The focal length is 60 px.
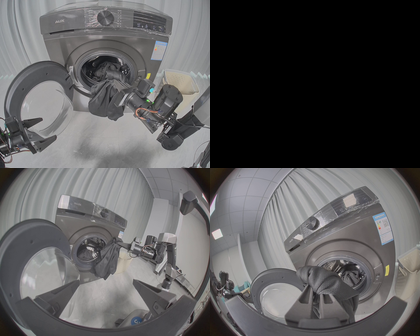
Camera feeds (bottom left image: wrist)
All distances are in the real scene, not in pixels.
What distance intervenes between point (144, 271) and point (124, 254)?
87.9 centimetres

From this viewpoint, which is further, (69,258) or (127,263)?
(127,263)

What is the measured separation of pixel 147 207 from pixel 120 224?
215.8cm

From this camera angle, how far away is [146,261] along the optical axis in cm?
215.6

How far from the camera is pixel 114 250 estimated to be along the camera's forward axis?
0.313m

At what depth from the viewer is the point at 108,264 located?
1.094 feet

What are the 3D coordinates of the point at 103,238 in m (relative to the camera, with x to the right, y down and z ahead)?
(-0.011, -0.111, 0.491)

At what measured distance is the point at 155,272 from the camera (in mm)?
1394

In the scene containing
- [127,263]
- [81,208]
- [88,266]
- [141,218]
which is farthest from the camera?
[141,218]

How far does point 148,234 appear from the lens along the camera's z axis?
77.55 inches

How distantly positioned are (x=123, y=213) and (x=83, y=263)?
127.5 cm

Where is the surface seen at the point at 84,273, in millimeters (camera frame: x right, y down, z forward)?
(-224, 240, 565)

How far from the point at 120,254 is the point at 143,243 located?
1.699m

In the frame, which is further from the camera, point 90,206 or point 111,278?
point 111,278

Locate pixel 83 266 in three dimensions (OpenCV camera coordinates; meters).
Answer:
(-0.210, 0.145, 0.517)

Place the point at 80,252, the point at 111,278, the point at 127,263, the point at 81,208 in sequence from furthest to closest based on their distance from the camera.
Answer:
the point at 127,263, the point at 111,278, the point at 80,252, the point at 81,208

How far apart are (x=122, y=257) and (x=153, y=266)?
185.3cm

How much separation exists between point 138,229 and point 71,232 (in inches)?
81.32

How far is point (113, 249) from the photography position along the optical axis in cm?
31.1

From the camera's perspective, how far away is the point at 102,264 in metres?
0.321

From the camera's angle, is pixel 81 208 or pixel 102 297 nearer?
pixel 81 208

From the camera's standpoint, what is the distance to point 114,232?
51.5cm

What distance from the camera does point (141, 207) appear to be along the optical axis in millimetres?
1270
